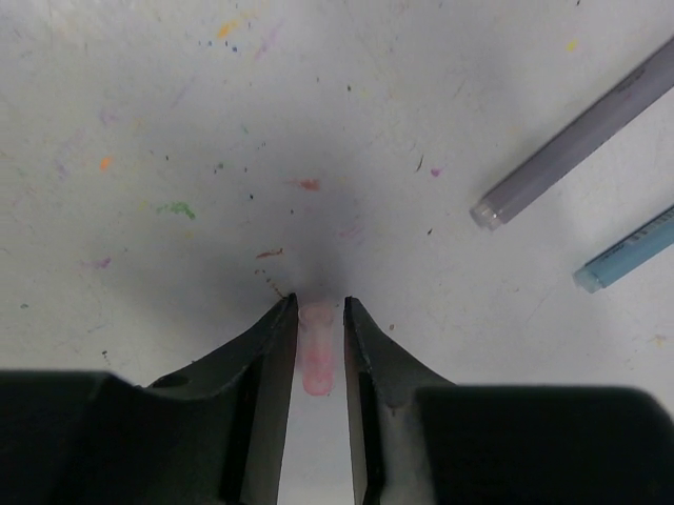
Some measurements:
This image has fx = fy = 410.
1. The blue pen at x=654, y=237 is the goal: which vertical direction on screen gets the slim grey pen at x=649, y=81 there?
down
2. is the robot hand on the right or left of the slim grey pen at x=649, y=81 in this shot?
left
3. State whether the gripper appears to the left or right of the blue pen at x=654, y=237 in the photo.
left
